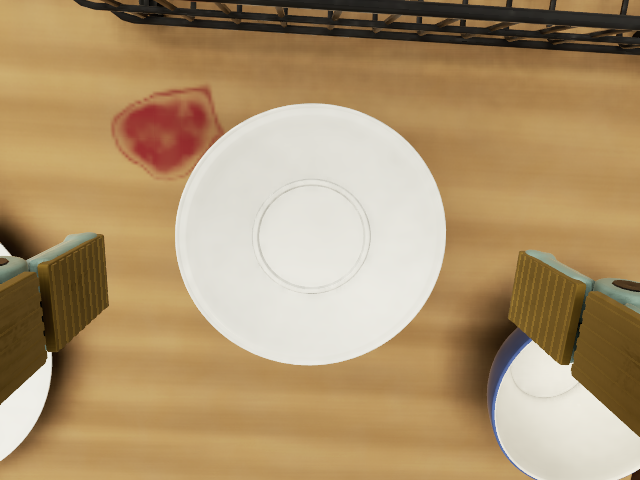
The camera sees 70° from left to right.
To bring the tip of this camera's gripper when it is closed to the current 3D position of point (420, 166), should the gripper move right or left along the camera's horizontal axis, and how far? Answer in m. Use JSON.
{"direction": "right", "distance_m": 0.056}

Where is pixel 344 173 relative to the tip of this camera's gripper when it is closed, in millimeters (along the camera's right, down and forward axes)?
(16, -53, 55)

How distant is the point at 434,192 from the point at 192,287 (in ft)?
0.472

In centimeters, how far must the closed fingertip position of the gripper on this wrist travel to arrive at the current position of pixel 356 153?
8.2

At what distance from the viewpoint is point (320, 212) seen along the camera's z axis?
262 mm

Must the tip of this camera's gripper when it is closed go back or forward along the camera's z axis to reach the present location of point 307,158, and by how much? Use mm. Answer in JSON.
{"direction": "forward", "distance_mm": 51}

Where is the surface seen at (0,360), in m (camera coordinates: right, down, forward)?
(-0.089, 0.033, 0.127)

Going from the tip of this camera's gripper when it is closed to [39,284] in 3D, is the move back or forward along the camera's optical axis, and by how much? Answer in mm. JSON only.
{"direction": "back", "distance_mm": 56}

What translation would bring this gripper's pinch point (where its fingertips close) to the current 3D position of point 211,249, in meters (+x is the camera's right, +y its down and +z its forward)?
(-0.059, -0.011, 0.057)

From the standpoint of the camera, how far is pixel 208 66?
1.082 ft

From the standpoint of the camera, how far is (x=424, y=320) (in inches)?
15.25

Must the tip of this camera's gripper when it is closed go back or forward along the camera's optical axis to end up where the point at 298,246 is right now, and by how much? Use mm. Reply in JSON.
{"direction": "forward", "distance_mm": 67}

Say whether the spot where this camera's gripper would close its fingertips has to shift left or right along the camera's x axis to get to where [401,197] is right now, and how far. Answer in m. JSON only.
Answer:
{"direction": "right", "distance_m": 0.048}

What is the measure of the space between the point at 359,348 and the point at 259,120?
0.141 metres

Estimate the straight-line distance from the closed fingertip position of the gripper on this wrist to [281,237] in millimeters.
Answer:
71

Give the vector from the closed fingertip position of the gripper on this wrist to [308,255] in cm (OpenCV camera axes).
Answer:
(-0.4, -0.7, 6.9)

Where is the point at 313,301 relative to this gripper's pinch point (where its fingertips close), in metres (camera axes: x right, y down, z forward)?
(-0.002, 0.021, 0.074)

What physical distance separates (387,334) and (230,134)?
5.64 inches

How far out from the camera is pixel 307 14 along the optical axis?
0.324 meters

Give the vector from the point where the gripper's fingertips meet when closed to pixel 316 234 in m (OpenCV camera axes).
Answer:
(0.000, -0.019, 0.066)
